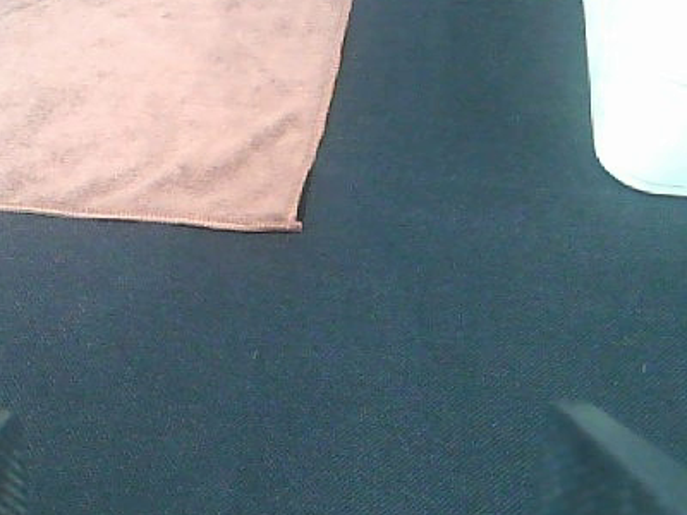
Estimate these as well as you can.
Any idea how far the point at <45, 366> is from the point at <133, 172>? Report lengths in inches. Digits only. 4.5
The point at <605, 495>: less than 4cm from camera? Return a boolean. false
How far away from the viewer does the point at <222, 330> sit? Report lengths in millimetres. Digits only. 379
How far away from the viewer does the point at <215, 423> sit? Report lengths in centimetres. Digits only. 35.2
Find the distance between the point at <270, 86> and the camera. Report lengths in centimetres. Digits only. 47.1
